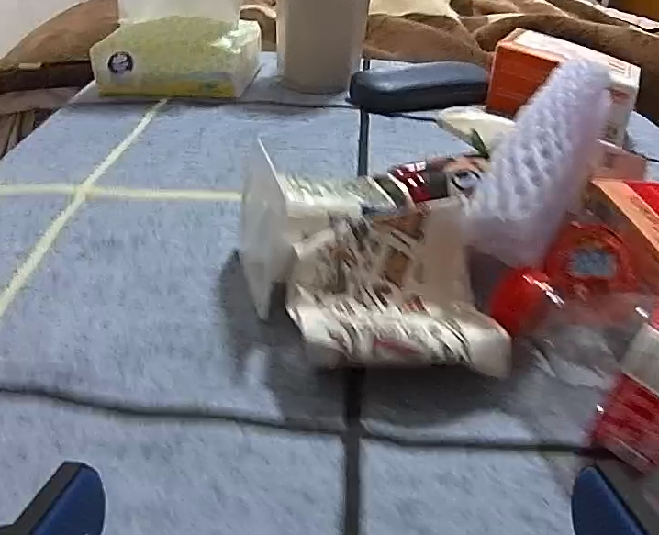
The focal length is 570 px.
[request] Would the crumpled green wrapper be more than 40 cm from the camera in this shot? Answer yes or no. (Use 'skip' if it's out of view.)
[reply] skip
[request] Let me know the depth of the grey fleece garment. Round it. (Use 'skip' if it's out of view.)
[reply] skip
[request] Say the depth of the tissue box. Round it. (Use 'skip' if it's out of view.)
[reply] 43 cm
